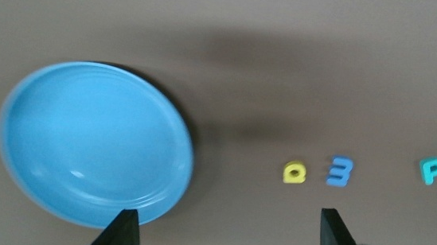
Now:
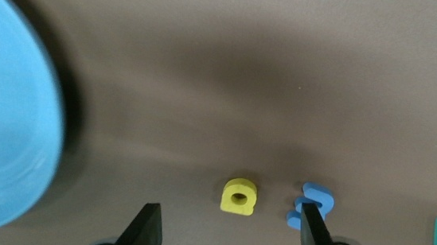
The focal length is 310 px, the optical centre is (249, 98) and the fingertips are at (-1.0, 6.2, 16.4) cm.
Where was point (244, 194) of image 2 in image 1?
[297, 170]
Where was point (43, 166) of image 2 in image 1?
[184, 167]
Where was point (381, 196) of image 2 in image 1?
[381, 154]
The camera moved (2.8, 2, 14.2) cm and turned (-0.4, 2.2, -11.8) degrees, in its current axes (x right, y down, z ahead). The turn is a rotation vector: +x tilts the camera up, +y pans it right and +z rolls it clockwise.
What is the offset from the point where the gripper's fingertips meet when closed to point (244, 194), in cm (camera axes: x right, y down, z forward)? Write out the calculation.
In image 1: (297, 170)
Lens distortion: small
Without the rotation = (297, 170) rotated by (0.4, -2.2, 11.8) degrees = (270, 174)
Disparity in x = 270 - 244 = 26 px
Pixels from centre = 270 - 249 = 21 px
Depth = (focal length * move right - pixels from centre * move ahead) / disparity = (310 * 2.8 - 21 * 14.2) / 26 = (868 - 298.2) / 26 = 569.8 / 26 = 21.9 cm
Right of the camera = (x - centre x) * depth / focal length = (244 - 249) * 21.9 / 310 = -0.4 cm
Down from the camera = (y - centre y) * depth / focal length = (194 - 98) * 21.9 / 310 = 6.8 cm
From the fingertips = (right, down, depth) - fingertips = (-0.4, 6.8, 21.9) - (-1.0, 6.2, 16.4) = (0.6, 0.6, 5.5) cm
Between the fingers? no
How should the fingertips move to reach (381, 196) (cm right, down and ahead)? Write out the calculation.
In image 1: (381, 154)
Lens distortion: small
Without the rotation = (381, 154) rotated by (0.4, -2.2, 11.8) degrees = (353, 175)
Disparity in x = 353 - 381 = -28 px
Pixels from centre = 353 - 249 = 104 px
Depth = (focal length * move right - pixels from centre * move ahead) / disparity = (310 * 2.8 - 104 * 14.2) / (-28) = (868 - 1476.8) / (-28) = -608.8 / (-28) = 21.7 cm
Right of the camera = (x - centre x) * depth / focal length = (381 - 249) * 21.7 / 310 = 9.2 cm
Down from the camera = (y - centre y) * depth / focal length = (196 - 98) * 21.7 / 310 = 6.9 cm
From the fingertips = (right, down, depth) - fingertips = (9.2, 6.9, 21.7) - (-1.0, 6.2, 16.4) = (10.2, 0.7, 5.3) cm
Between the fingers? no
